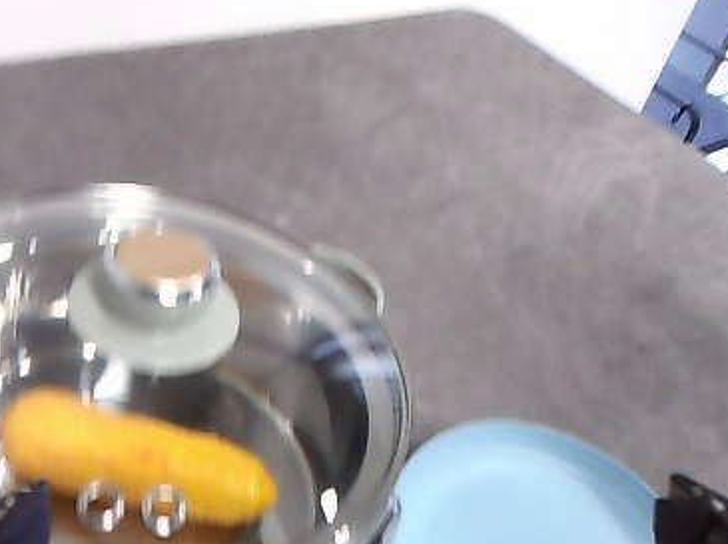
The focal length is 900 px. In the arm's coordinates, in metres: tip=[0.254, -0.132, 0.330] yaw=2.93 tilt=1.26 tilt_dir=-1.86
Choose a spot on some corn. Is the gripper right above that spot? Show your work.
Corn: at (66, 443)
Going straight down, the gripper lands: below the image
Offset right in the image ≈ -0.086 m
Offset up in the image ≈ 0.201 m
Image right, in the arm's axes = (cos(yaw), sin(yaw)) = (cos(2.93), sin(2.93)) = (-0.978, 0.210)
Image up, in the arm's axes = (-sin(yaw), cos(yaw)) = (-0.210, -0.978)
Move = offset right × image right + offset up × image up = -0.086 × (-0.978, 0.210) + 0.201 × (-0.210, -0.978) = (0.042, -0.215) m
Goal = tip + move = (0.254, -0.132) + (0.042, -0.215) = (0.296, -0.347) m
Distance to move = √(0.042² + (-0.215)²) = 0.219 m
Lined up (within 0.02 m)? 0.219 ≥ 0.02, so no
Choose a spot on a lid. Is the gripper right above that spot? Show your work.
Lid: at (140, 299)
Going straight down, the gripper lands: below the image
Offset right in the image ≈ -0.059 m
Offset up in the image ≈ 0.199 m
Image right, in the arm's axes = (cos(yaw), sin(yaw)) = (cos(2.93), sin(2.93)) = (-0.978, 0.210)
Image up, in the arm's axes = (-sin(yaw), cos(yaw)) = (-0.210, -0.978)
Move = offset right × image right + offset up × image up = -0.059 × (-0.978, 0.210) + 0.199 × (-0.210, -0.978) = (0.016, -0.207) m
Goal = tip + move = (0.254, -0.132) + (0.016, -0.207) = (0.270, -0.339) m
Distance to move = √(0.016² + (-0.207)²) = 0.208 m
Lined up (within 0.02 m)? 0.208 ≥ 0.02, so no
